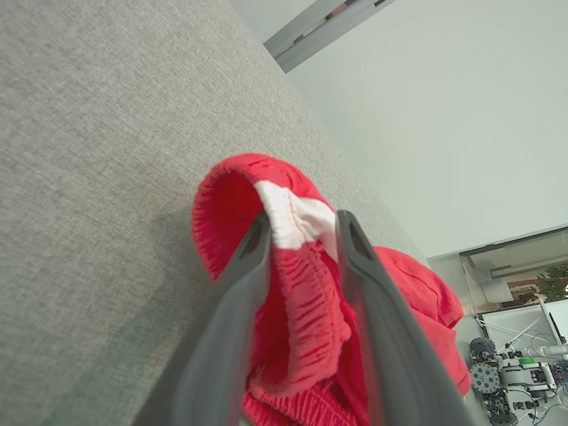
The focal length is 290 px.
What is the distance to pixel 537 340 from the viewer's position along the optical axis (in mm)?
2819

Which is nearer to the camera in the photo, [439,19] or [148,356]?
[148,356]

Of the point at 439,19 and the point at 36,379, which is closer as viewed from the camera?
the point at 36,379

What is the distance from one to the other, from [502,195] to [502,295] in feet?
12.228

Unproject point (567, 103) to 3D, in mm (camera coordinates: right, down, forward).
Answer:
(654, -252, 605)

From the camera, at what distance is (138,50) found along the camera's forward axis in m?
0.149

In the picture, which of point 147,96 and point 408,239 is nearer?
point 147,96

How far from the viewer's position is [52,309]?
0.093 m

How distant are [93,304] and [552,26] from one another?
79.3 cm

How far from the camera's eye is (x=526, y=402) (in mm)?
2115

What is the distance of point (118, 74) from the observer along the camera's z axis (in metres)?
0.135

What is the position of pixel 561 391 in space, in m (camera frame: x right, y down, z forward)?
(2.115, 1.376, 2.035)

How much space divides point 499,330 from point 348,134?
11.763 ft

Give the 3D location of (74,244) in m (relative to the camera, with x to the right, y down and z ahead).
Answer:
(-0.073, 0.011, 0.103)

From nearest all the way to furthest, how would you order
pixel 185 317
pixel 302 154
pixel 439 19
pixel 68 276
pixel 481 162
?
pixel 68 276 → pixel 185 317 → pixel 302 154 → pixel 439 19 → pixel 481 162

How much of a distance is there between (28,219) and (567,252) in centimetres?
505.4

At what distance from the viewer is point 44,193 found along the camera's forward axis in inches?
3.93

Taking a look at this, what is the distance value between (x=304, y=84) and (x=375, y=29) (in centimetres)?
17.6

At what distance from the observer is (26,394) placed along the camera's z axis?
0.272ft

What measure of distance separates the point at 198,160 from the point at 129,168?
1.54 inches

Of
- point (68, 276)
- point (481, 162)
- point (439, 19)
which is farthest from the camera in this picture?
point (481, 162)

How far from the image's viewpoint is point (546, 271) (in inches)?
137.90

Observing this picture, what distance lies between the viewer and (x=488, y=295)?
3729mm
